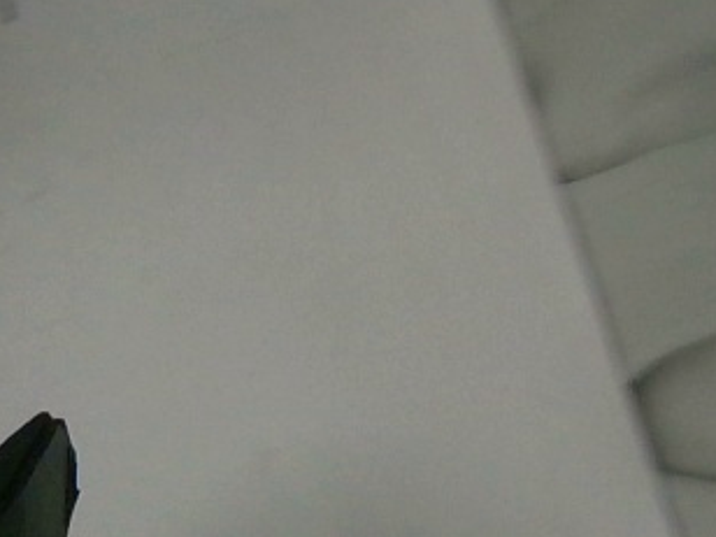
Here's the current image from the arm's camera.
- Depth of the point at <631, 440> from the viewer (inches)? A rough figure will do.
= 16
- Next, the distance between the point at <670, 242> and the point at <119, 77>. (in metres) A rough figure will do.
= 0.21
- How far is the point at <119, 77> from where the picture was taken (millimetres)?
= 299
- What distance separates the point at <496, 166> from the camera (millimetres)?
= 391
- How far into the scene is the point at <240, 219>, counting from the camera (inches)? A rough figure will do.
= 12
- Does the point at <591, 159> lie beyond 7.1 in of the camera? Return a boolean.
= True
